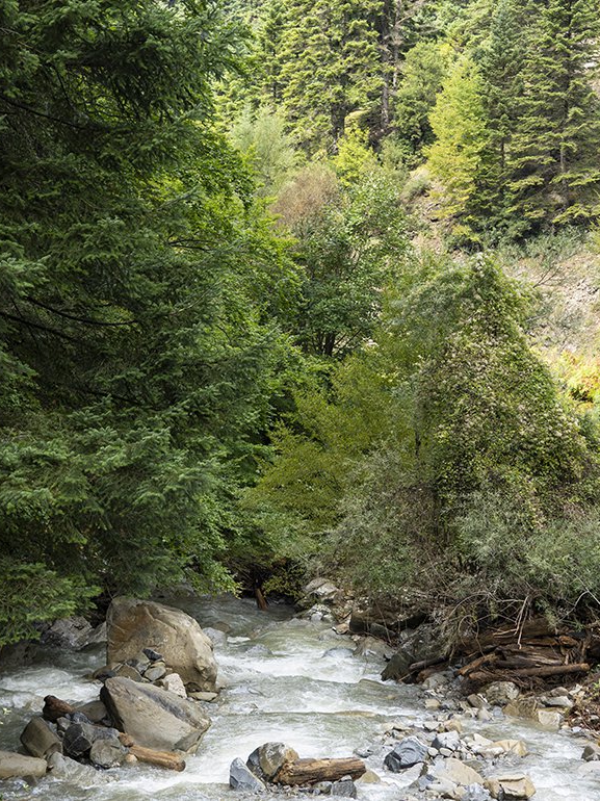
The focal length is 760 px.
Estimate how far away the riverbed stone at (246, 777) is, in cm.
636.3
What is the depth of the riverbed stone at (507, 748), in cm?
719.7
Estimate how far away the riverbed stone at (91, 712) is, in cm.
755.5
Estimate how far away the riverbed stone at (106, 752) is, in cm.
676.6
